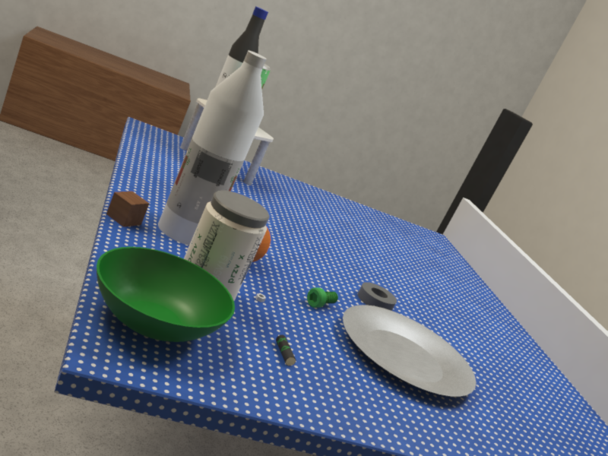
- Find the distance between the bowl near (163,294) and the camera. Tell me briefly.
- That's 882 millimetres.
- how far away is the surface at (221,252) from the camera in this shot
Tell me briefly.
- That's 896 millimetres.
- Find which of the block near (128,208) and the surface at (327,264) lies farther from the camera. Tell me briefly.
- The surface at (327,264) is further away.
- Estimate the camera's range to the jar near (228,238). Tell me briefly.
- Looks like 889 millimetres.
